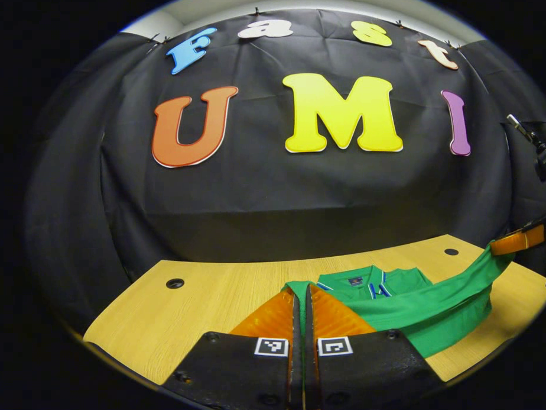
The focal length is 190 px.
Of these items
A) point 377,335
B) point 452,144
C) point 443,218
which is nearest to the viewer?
point 377,335

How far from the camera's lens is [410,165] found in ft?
1.40

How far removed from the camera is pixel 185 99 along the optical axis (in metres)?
0.49

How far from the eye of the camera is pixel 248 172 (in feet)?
1.57

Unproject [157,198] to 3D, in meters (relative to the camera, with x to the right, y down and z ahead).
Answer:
(-0.367, -0.025, 0.514)

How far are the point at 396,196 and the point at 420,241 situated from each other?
0.23 meters

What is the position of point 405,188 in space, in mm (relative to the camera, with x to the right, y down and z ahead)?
(374, -57, 440)

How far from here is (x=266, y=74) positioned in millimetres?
450

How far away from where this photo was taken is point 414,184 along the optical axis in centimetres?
43.3

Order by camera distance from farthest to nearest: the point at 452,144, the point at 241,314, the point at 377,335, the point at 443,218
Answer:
the point at 443,218 > the point at 452,144 > the point at 241,314 > the point at 377,335

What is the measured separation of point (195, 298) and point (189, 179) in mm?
351

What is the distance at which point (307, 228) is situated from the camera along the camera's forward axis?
0.49 m

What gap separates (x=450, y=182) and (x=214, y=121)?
0.76 metres

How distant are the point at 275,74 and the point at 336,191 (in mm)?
446

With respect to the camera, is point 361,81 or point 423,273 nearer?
point 423,273

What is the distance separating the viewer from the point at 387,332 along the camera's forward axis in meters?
0.06

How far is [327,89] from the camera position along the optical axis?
16.48 inches

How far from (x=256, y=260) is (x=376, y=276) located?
33.6 centimetres

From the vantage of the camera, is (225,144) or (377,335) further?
(225,144)

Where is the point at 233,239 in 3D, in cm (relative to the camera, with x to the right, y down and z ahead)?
(-11.3, 10.8, 51.9)

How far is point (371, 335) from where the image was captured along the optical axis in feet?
0.19

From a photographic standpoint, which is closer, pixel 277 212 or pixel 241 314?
pixel 241 314

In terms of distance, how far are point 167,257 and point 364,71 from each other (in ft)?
3.14
